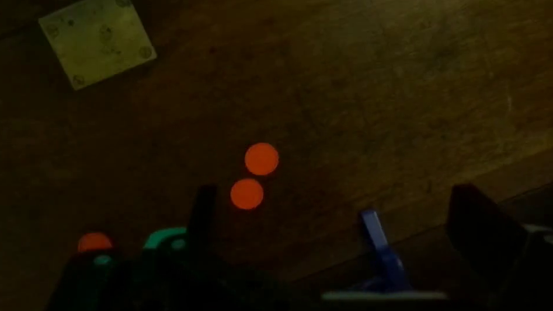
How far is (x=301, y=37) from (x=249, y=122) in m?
0.09

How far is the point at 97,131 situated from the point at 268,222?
18.6cm

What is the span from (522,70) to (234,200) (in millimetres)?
296

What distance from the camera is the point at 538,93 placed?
0.42m

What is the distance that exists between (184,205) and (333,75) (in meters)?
0.19

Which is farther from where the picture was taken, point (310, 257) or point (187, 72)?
point (310, 257)

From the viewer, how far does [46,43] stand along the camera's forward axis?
0.36 metres

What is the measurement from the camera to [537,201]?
1.498 ft

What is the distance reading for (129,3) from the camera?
354mm

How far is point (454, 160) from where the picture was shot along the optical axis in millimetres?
432

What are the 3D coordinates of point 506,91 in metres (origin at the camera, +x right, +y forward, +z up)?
(0.217, 0.414, 0.061)

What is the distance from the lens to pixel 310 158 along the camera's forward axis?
1.359 ft

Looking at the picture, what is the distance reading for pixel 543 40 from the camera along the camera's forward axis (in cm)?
40.2

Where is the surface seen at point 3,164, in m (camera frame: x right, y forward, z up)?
(-0.251, 0.383, -0.008)

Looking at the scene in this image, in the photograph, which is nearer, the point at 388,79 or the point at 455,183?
the point at 388,79

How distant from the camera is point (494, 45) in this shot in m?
0.40

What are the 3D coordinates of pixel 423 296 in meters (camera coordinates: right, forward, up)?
(0.034, 0.101, -0.033)

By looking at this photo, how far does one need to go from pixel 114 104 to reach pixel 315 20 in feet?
0.64

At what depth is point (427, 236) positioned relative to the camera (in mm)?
458

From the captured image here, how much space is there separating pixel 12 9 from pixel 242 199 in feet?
3.25

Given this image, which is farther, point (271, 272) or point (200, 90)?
point (271, 272)
